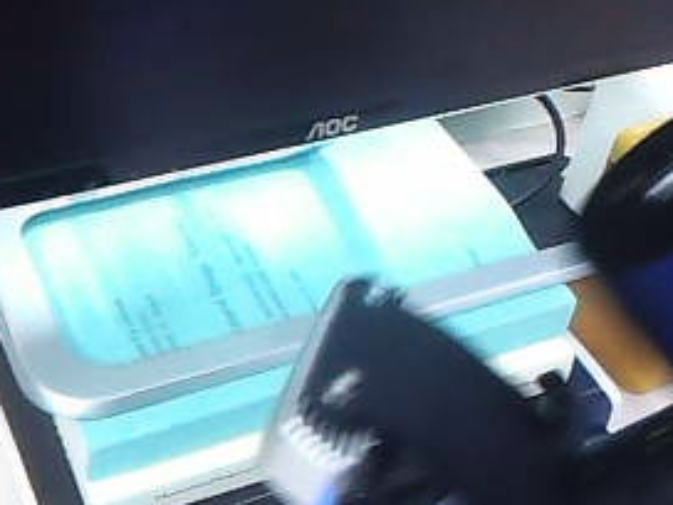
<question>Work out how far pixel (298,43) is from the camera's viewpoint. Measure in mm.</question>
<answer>The camera is 442 millimeters from pixel (298,43).</answer>
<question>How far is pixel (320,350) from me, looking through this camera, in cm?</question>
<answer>The camera is 28.2 centimeters from pixel (320,350).</answer>
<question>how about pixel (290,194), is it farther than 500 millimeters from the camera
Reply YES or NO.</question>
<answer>YES</answer>
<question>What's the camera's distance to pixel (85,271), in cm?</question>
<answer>About 52.9 centimeters from the camera.</answer>
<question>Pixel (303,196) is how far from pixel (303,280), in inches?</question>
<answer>It's about 2.4 inches.</answer>
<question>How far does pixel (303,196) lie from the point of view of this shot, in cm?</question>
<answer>It's 58.8 centimeters away.</answer>
